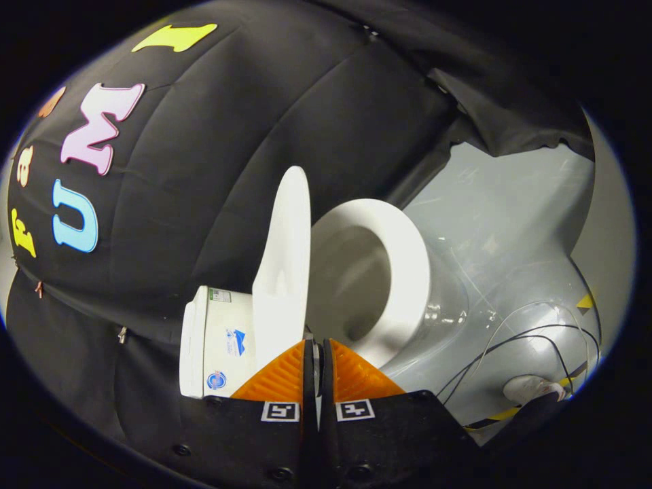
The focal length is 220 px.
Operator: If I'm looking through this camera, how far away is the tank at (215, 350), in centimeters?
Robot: That's 40.4 centimeters.
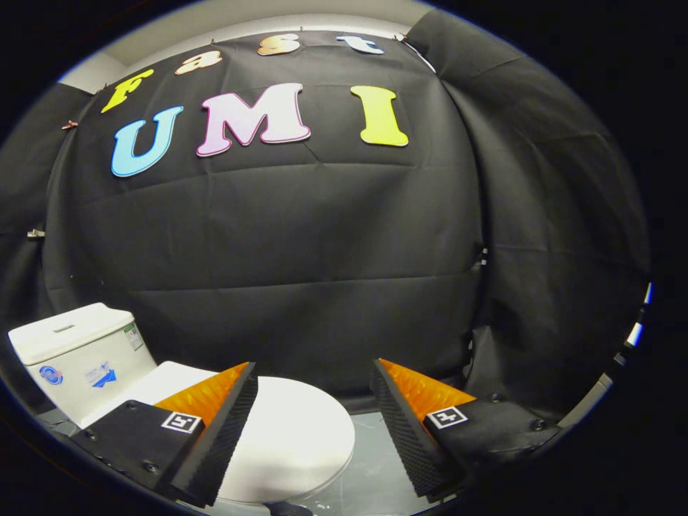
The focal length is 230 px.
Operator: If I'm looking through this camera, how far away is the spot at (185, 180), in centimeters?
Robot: That's 56.6 centimeters.
